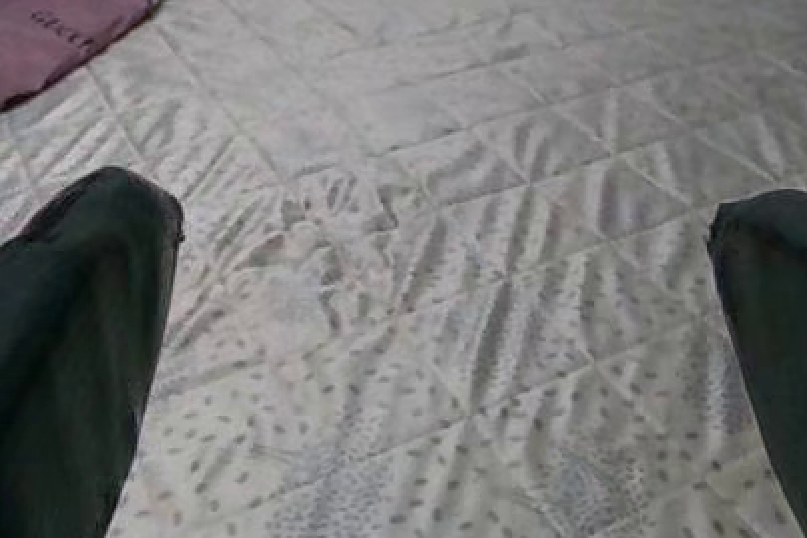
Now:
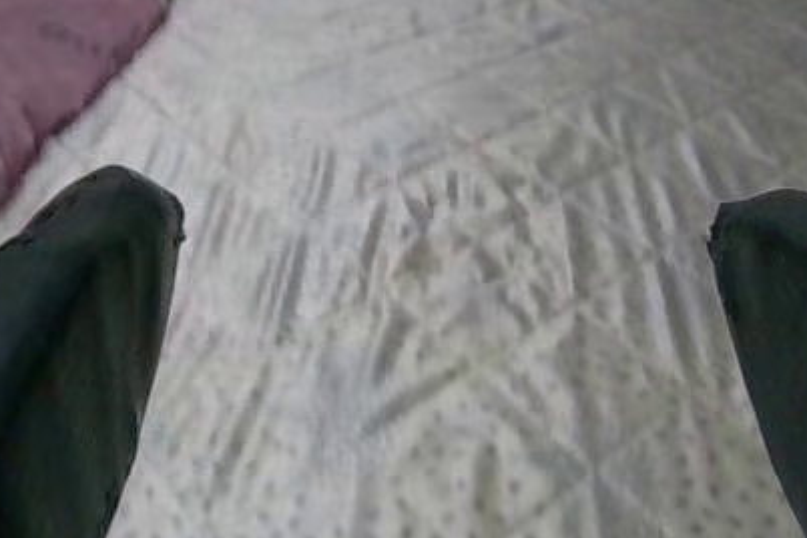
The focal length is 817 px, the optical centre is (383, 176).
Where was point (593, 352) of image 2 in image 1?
[391, 364]
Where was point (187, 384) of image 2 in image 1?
hidden
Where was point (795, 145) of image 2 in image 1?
[720, 185]
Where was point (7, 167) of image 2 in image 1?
out of view
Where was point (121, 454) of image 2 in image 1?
on the gripper
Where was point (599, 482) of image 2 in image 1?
[330, 488]
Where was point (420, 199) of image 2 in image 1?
[299, 200]
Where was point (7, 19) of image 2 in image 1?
[8, 5]
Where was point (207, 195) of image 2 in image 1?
hidden
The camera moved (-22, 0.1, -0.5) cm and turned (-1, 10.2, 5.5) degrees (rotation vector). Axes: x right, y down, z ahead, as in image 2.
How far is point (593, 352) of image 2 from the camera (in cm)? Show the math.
In image 1: (391, 364)
Lens distortion: small
Without the rotation = (391, 364) rotated by (1, -10.2, -5.5) degrees = (262, 357)
Parallax in x = 262 - 593 = -331 px
Pixels from centre = 262 - 383 = -121 px
Depth = (focal length * move right - pixels from centre * move ahead) / parallax = (817 * (-22) - (-121) * (-0.5)) / (-331) = (-17974 - 60.5) / (-331) = -18034.5 / (-331) = 54.5 cm
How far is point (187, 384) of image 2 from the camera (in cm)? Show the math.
In image 1: hidden, so can't triangulate
Depth by eye ~ 51.9 cm
